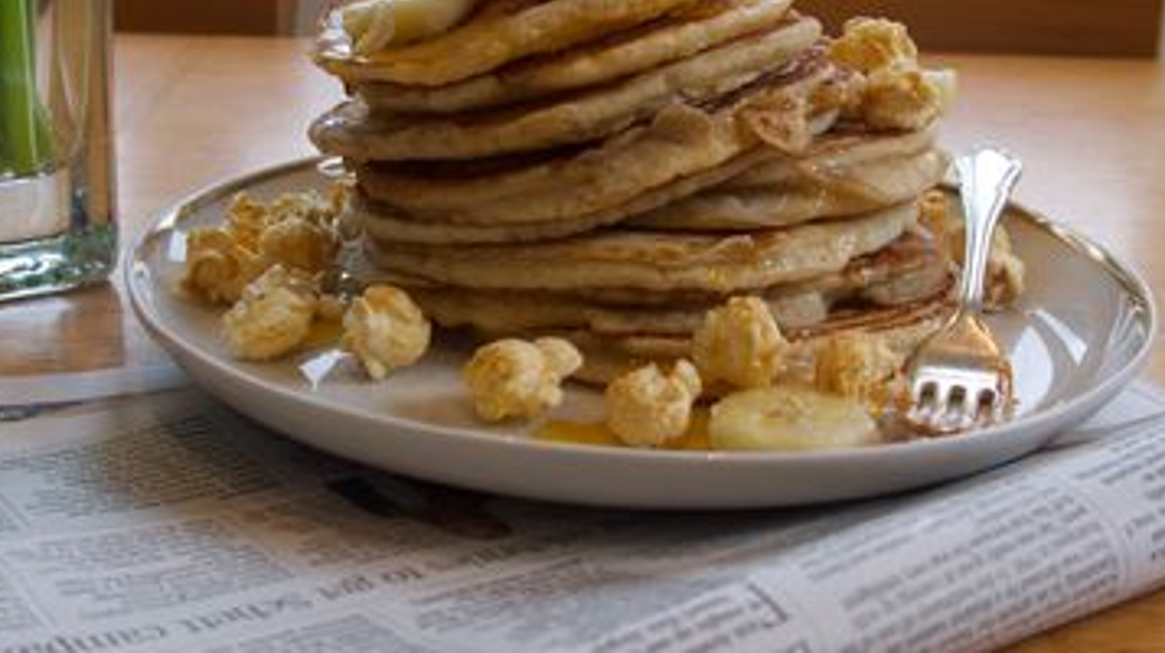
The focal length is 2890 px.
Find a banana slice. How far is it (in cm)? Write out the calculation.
Position in the image: (788, 419)
Edge pixels: (709, 419), (876, 422)
Apparent size = √((876 - 709)² + (422 - 419)²) = 167 px
Actual size ≈ 3.4 cm
Distance from the camera = focal length × actual size / apparent size = 2890 × 3.4 / 167 = 58.8 cm
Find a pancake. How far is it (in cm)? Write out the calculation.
Position in the image: (654, 256)
Edge pixels: (380, 269), (915, 217)
Apparent size = √((915 - 380)² + (269 - 217)²) = 538 px
Actual size ≈ 11.4 cm
Distance from the camera = focal length × actual size / apparent size = 2890 × 11.4 / 538 = 61.2 cm
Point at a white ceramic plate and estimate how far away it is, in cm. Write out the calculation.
Position in the image: (451, 445)
Edge pixels: (148, 328), (1117, 386)
Apparent size = √((1117 - 148)² + (386 - 328)²) = 971 px
Actual size ≈ 20.1 cm
Distance from the camera = focal length × actual size / apparent size = 2890 × 20.1 / 971 = 59.8 cm
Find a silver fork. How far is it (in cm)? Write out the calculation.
Position in the image: (964, 337)
Edge pixels: (947, 432), (993, 148)
Apparent size = √((993 - 947)² + (432 - 148)²) = 288 px
Actual size ≈ 6.1 cm
Distance from the camera = focal length × actual size / apparent size = 2890 × 6.1 / 288 = 61.2 cm
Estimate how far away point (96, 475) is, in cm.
60.3
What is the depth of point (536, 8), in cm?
61.5
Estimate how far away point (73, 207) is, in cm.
71.9
